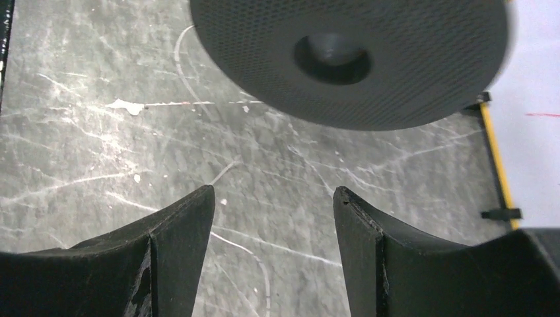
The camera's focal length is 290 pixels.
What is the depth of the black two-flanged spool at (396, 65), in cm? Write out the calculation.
Real size ≈ 18.3 cm
Opposite edges: (217, 65), (500, 65)
Size in pixels = 500 - 217 = 283 px
Distance from the camera = focal length · real size / size in pixels = 290 · 18.3 / 283 = 18.8 cm
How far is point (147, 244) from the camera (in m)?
0.078
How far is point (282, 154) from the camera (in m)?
0.339
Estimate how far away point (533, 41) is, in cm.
34.8
